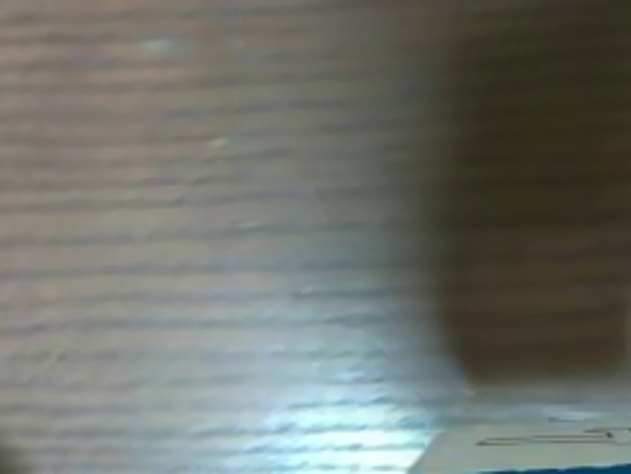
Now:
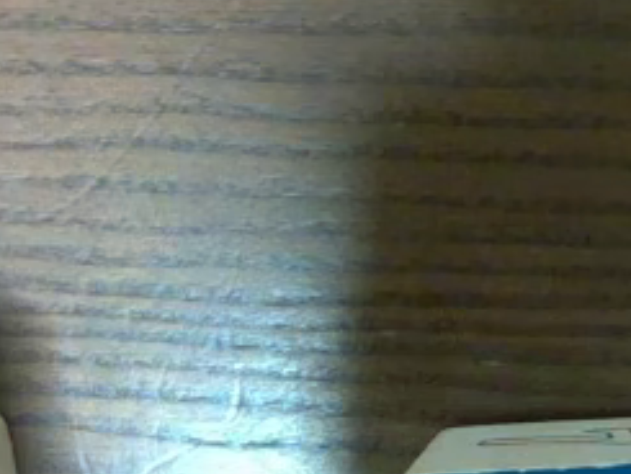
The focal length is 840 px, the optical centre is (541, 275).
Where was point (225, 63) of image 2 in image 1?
[151, 260]
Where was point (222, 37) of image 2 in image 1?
[148, 241]
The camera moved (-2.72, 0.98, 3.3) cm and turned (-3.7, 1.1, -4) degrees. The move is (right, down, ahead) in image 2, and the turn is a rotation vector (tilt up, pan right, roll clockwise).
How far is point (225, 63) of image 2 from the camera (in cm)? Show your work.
Same point in image 1: (151, 260)
Lens distortion: small
Corrected for the turn = (151, 260) rotated by (3.7, -1.1, 4) degrees = (133, 177)
Shift in y = 177 - 63 = 114 px
Pixels from centre = 177 - 275 = -98 px
Depth = (focal length * move down - pixels from centre * move ahead) / shift = (840 * 0.98 - (-98) * 3.3) / 114 = (823.2 - (-323.4)) / 114 = 1146.6 / 114 = 10.1 cm
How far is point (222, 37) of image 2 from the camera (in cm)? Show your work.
Same point in image 1: (148, 241)
Lens distortion: small
Corrected for the turn = (148, 241) rotated by (3.7, -1.1, 4) degrees = (131, 158)
Shift in y = 158 - 37 = 121 px
Pixels from centre = 158 - 275 = -117 px
Depth = (focal length * move down - pixels from centre * move ahead) / shift = (840 * 0.98 - (-117) * 3.3) / 121 = (823.2 - (-386.1)) / 121 = 1209.3 / 121 = 10.0 cm
